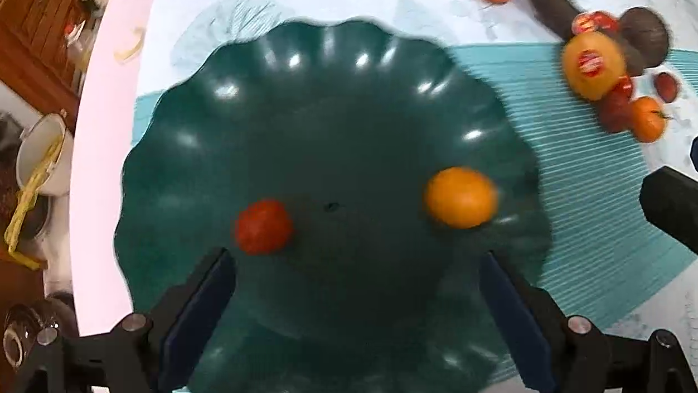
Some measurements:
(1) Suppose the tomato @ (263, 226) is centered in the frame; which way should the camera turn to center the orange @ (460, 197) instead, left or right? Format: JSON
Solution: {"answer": "right"}
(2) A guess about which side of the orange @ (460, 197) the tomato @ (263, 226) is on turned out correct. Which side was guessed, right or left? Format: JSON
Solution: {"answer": "left"}
